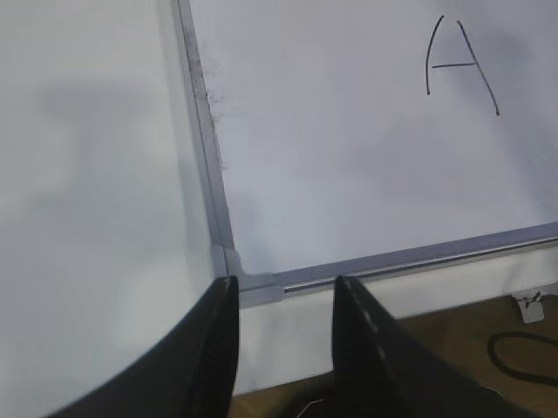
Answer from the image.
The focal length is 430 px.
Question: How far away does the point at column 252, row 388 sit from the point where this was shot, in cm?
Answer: It's 29.5 centimetres away.

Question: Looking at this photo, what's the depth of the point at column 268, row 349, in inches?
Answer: It's about 12.0 inches away.

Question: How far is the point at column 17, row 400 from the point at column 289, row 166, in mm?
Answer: It's about 252 millimetres.

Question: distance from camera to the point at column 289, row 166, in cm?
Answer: Around 36.5 centimetres.

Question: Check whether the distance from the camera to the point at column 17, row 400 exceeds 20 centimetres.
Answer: Yes

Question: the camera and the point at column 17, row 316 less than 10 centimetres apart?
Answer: No

